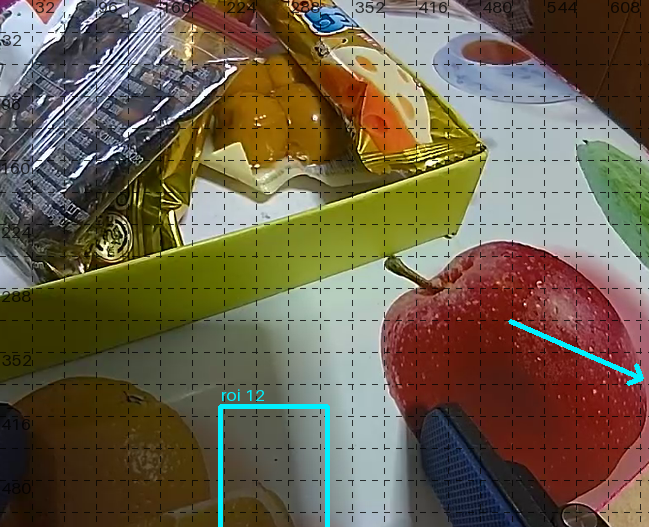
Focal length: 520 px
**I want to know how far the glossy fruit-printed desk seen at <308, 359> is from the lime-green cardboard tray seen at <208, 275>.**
0.036 m

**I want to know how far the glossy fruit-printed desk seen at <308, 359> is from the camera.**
0.137 m

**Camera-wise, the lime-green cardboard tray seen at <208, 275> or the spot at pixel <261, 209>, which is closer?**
the lime-green cardboard tray seen at <208, 275>

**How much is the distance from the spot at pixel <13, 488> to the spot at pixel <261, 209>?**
0.105 m

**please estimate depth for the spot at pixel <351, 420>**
0.128 m

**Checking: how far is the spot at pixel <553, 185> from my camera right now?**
0.193 m

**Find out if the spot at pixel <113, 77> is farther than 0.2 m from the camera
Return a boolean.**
false

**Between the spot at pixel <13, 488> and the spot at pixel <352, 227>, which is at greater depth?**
the spot at pixel <352, 227>

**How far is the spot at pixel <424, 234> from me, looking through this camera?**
0.158 m

